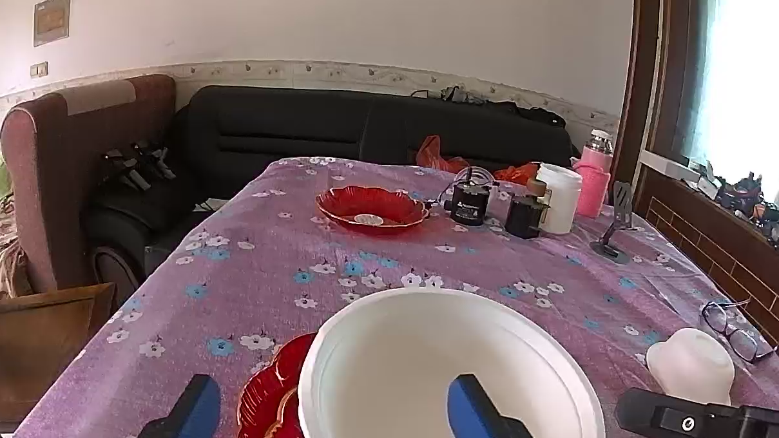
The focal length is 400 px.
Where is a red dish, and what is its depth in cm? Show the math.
Location: (359, 208)
Edges: (316, 200), (424, 219)
Span in pixels = √((424 − 316)² + (219 − 200)²) = 110 px
True span ≈ 16.0 cm
Depth = focal length × true span / span in pixels = 400 × 16.0 / 110 = 58.2 cm
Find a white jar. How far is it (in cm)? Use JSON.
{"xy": [562, 181], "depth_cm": 57.2}
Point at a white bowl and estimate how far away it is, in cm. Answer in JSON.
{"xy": [380, 368], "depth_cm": 18.5}
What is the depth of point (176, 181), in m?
1.455
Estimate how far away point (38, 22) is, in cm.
152.8
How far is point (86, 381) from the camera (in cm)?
25.1
